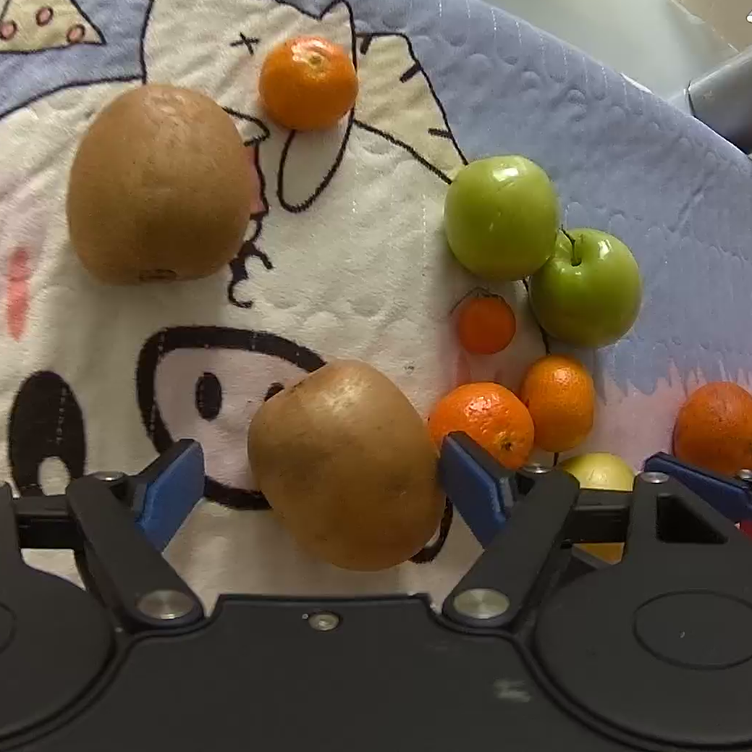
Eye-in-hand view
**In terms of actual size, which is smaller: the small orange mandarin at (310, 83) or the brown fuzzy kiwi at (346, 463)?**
The small orange mandarin

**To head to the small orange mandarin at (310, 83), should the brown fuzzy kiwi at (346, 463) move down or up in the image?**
Up

